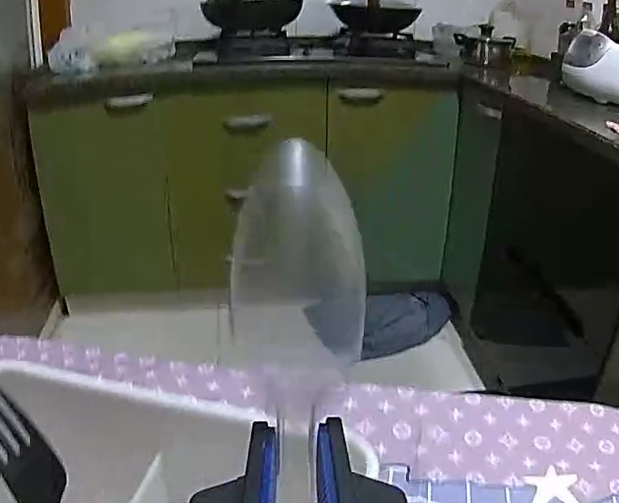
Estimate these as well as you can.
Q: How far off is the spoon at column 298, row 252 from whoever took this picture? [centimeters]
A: Approximately 10.3cm.
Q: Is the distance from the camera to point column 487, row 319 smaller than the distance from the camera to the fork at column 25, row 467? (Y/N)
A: N.
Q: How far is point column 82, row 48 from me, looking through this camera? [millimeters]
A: Its depth is about 1621mm.
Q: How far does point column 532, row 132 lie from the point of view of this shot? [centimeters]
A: Looks like 117.8cm.
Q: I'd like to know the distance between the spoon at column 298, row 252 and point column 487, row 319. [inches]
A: Roughly 59.2in.
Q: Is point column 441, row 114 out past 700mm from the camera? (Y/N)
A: Y.
